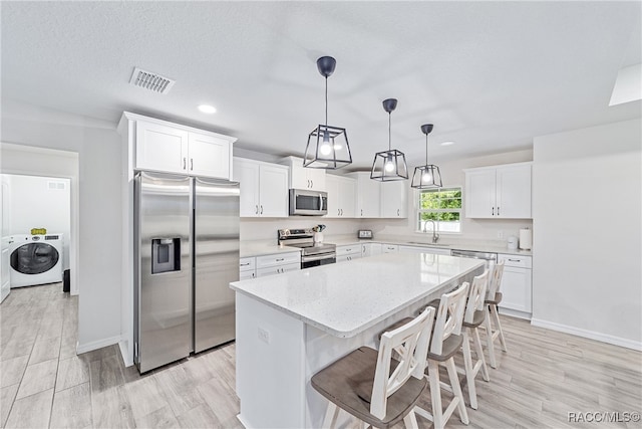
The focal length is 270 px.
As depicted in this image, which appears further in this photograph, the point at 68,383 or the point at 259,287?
the point at 68,383

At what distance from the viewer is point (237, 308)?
1859mm

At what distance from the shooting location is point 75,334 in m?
3.15

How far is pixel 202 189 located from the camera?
8.97 ft

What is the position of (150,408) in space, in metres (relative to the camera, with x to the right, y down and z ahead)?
(-1.25, 1.42, 1.96)

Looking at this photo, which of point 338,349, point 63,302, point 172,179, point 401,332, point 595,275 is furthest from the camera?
point 63,302

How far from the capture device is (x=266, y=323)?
1588 millimetres

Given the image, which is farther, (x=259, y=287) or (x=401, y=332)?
(x=259, y=287)

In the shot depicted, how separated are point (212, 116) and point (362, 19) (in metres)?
1.87

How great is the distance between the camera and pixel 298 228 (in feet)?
15.9

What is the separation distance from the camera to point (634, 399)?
81.8 inches

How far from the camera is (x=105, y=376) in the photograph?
2.35 m

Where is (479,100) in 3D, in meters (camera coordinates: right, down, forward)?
(1.43, -1.02, 2.39)

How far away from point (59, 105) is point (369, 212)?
15.3 feet

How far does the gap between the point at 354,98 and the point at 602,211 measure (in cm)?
319

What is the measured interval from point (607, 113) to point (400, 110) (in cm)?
213

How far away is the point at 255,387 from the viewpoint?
1.69 m

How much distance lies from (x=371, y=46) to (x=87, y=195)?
3106 mm

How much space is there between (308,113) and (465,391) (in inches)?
110

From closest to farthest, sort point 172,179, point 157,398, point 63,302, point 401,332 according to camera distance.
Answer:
point 401,332 → point 157,398 → point 172,179 → point 63,302

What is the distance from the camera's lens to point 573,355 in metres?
2.73

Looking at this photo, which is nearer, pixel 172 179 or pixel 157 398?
pixel 157 398

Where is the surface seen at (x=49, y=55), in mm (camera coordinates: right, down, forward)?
(-1703, -995, 1674)
